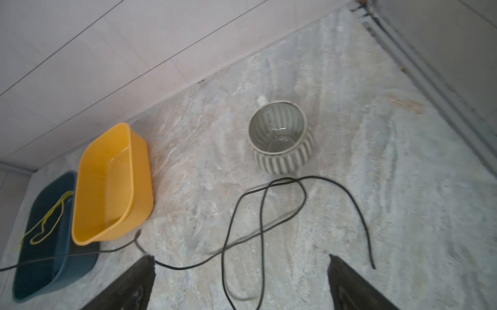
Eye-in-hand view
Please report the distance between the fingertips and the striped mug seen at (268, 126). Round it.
approx 0.22 metres
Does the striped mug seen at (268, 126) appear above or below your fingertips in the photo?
above
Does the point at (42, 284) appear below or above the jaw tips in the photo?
below
